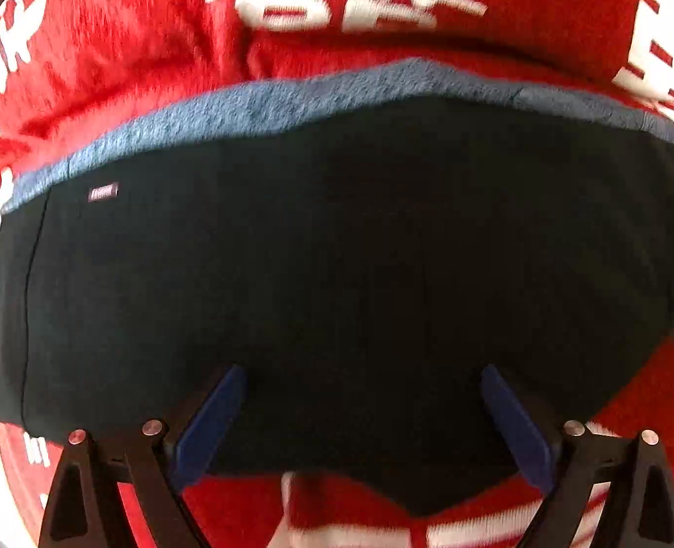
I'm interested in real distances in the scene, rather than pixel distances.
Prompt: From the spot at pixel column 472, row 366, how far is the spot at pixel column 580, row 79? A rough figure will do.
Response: About 308 mm.

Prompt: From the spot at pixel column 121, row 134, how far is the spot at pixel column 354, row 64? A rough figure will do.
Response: About 173 mm.

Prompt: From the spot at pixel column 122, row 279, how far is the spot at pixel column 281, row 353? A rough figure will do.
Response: About 96 mm.

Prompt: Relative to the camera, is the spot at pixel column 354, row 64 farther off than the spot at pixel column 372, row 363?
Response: Yes.

